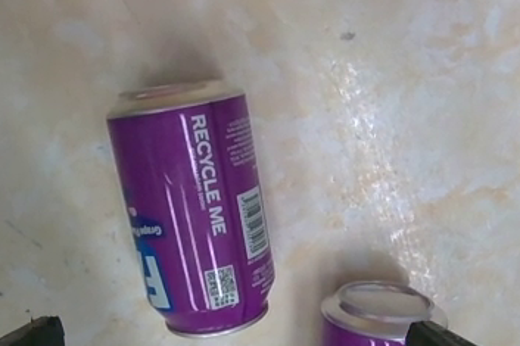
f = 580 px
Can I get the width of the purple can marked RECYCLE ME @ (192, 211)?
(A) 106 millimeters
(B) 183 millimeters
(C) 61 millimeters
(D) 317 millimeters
C
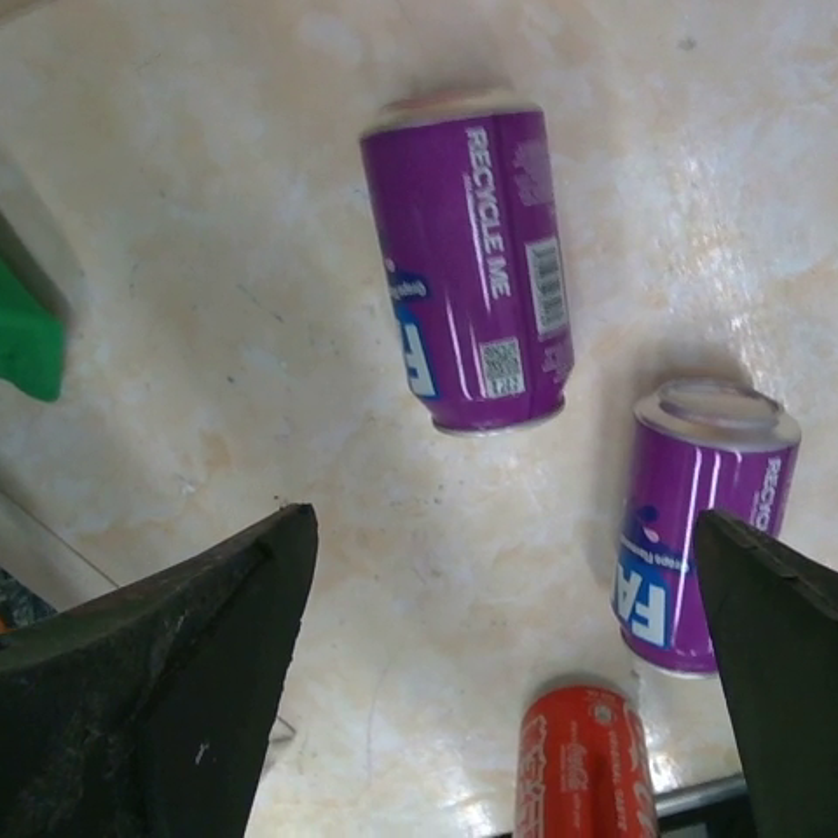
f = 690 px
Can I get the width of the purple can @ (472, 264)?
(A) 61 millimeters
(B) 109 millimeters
A
